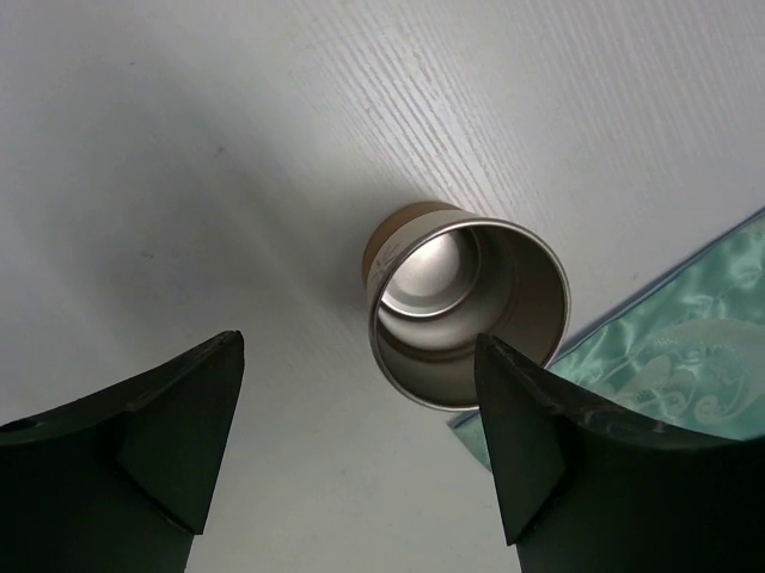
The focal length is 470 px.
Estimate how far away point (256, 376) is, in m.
0.260
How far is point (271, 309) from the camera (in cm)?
24.9
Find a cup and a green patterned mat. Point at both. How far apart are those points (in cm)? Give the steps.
Cup: pixel (466, 305), depth: about 25.2 cm
Green patterned mat: pixel (669, 358), depth: about 28.6 cm
Gap in the image plane: about 13.7 cm
Depth gap = 28.6 - 25.2 = 3.4 cm
Total distance = sqrt(gap in the image plane^2 + depth gap^2) = sqrt(13.7^2 + 3.4^2) = 14.1 cm
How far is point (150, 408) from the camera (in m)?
0.088
